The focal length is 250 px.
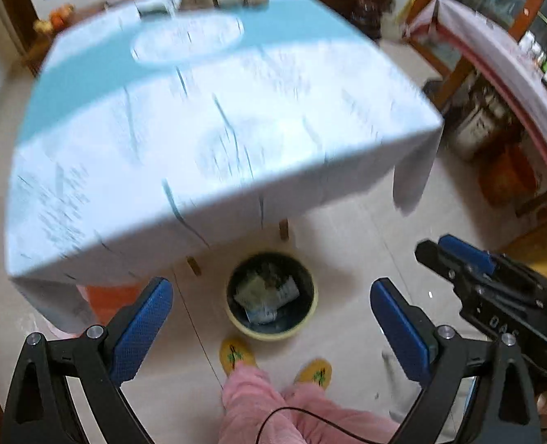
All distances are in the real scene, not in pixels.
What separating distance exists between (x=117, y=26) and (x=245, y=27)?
0.300 meters

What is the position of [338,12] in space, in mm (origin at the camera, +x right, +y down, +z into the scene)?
(488, -1557, 1362)

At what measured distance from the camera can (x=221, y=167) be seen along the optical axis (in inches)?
9.56

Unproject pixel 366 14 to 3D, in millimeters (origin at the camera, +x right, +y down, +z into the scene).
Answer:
(655, -1433, 1223)

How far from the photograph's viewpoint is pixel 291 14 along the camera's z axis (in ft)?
1.232

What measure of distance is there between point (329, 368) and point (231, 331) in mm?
364

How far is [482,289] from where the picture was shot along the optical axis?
0.371ft

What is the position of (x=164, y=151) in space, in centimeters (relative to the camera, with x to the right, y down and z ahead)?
(-11.5, -7.3, 24.2)

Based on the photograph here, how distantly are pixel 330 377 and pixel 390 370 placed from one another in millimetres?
255

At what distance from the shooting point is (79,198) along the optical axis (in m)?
0.215

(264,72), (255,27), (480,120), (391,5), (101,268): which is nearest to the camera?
(101,268)

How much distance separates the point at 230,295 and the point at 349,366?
526 mm

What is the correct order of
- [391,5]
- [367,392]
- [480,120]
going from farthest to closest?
[391,5], [480,120], [367,392]

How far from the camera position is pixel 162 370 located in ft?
2.351

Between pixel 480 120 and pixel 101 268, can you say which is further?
pixel 480 120

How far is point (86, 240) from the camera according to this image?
20.3 centimetres

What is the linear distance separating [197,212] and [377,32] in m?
1.935

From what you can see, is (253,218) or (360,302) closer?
(253,218)

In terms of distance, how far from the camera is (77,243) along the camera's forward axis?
200 millimetres

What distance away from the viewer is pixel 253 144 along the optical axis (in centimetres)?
25.5

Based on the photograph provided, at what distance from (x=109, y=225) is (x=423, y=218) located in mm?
1163

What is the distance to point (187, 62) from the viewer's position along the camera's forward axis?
0.294 m

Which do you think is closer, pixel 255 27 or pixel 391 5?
pixel 255 27
